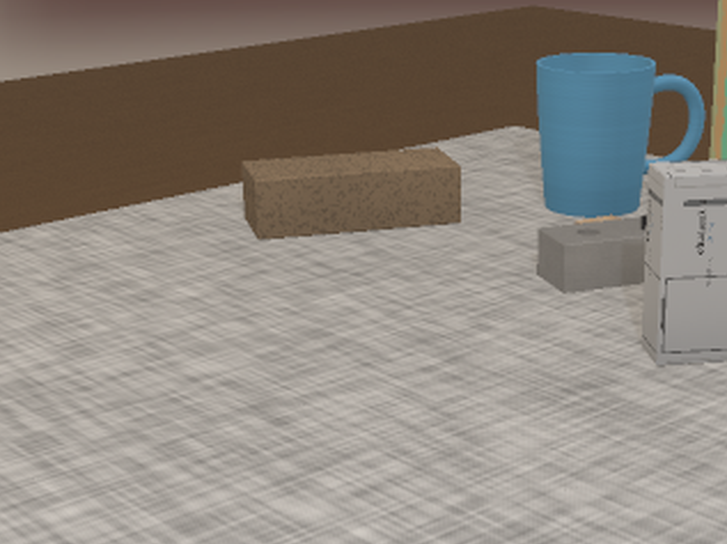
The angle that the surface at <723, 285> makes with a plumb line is 0 deg.
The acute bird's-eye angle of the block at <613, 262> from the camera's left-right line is 17 deg.
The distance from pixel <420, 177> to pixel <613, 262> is 163 millimeters.
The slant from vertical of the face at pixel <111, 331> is 90 deg.
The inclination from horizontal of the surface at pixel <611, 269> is 90 deg.
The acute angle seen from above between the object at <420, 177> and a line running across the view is 13 deg.
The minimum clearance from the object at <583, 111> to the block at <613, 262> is 94 millimeters.
